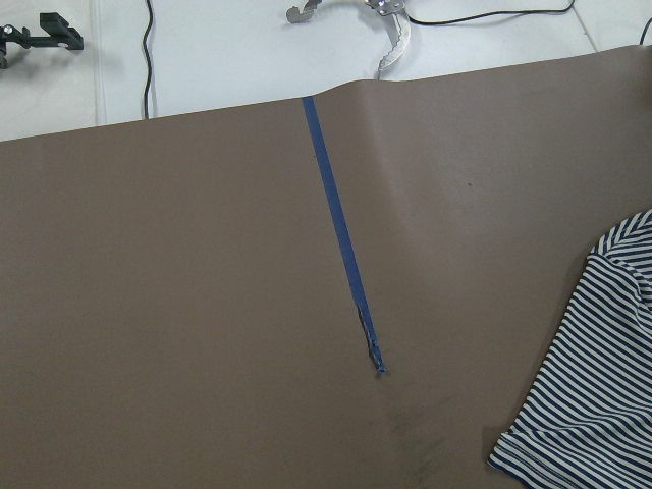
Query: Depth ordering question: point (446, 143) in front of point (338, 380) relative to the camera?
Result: No
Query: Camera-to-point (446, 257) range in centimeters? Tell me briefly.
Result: About 39 cm from the camera.
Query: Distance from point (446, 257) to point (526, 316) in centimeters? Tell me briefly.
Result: Just about 8 cm.
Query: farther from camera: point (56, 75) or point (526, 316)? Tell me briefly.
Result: Point (56, 75) is more distant.
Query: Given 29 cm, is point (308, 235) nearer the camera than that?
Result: No
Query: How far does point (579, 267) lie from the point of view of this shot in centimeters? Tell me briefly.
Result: Estimated at 40 cm.
